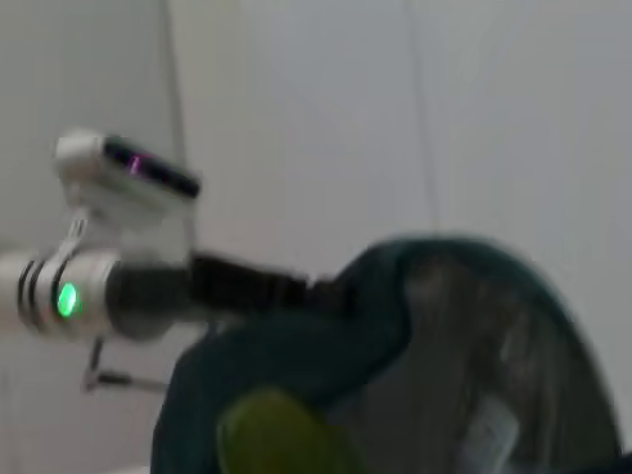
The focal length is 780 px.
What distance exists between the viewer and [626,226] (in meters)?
0.556

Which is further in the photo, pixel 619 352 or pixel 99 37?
pixel 99 37

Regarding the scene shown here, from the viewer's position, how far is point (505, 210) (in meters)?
0.659

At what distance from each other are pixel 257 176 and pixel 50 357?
0.544 meters

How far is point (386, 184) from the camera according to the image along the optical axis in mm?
808

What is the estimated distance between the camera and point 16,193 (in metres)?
1.332

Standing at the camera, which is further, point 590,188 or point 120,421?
point 120,421

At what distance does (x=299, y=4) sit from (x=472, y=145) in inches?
13.45

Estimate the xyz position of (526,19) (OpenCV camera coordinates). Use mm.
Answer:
(163, -169, 617)

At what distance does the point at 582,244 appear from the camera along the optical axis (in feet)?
1.938

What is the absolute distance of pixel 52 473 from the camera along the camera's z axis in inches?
53.60

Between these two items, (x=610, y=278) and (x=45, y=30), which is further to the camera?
(x=45, y=30)

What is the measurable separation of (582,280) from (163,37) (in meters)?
1.034

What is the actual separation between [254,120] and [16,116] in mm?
504

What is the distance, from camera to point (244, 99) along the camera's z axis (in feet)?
3.632

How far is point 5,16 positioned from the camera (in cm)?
132.9

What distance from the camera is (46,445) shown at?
1.356 meters

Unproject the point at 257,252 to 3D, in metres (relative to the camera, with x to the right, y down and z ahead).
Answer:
(-0.086, 0.023, 1.138)

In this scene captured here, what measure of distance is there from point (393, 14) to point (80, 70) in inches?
31.04

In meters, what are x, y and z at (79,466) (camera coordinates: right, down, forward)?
(-0.421, 0.409, 1.377)

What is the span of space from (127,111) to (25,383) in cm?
51.3
